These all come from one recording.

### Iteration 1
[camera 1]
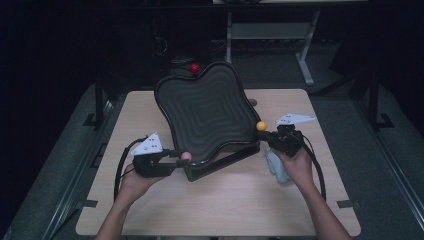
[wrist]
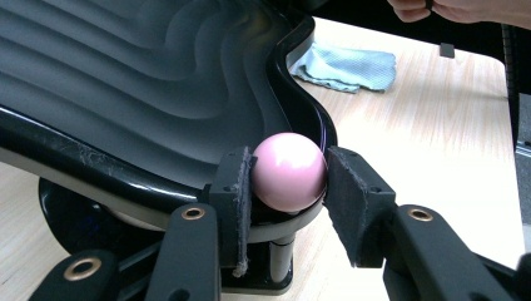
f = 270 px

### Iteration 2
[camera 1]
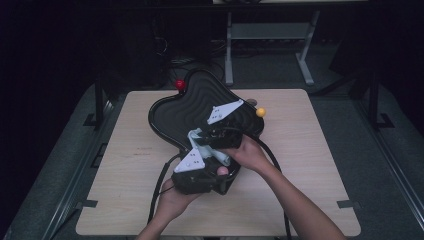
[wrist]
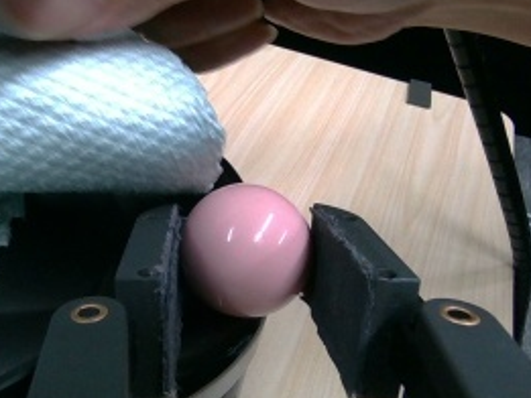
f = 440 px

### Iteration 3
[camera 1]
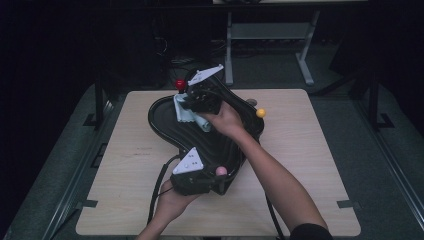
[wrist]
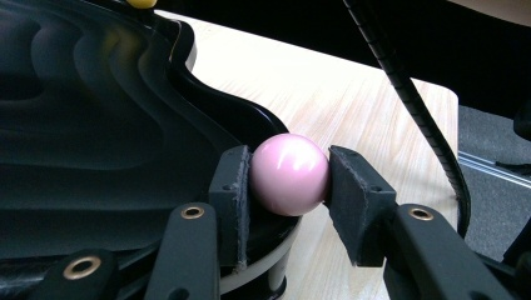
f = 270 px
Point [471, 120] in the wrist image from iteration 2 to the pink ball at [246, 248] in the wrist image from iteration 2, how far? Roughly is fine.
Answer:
38 cm
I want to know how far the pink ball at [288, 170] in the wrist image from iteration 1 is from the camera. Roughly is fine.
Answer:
9 cm
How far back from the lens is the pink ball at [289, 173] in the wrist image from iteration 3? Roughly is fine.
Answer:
9 cm
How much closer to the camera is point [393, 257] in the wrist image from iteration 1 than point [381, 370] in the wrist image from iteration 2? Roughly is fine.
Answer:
2 cm
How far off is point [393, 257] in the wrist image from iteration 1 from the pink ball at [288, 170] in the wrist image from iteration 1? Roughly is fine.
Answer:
4 cm
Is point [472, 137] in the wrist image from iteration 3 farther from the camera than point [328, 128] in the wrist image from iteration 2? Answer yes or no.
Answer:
yes
